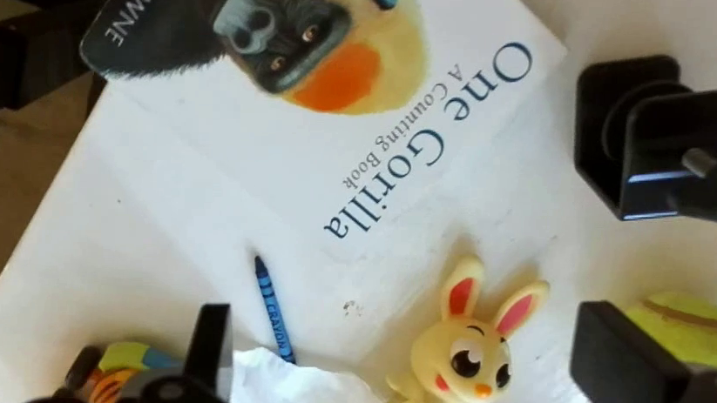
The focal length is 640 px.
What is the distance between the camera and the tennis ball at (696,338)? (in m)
0.334 meters.
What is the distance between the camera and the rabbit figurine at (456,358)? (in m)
0.355 meters.
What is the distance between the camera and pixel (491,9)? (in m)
0.307 meters.
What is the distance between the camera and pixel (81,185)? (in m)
0.354 meters.
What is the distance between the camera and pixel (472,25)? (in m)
0.310 meters.
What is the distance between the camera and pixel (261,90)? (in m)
0.322 meters.
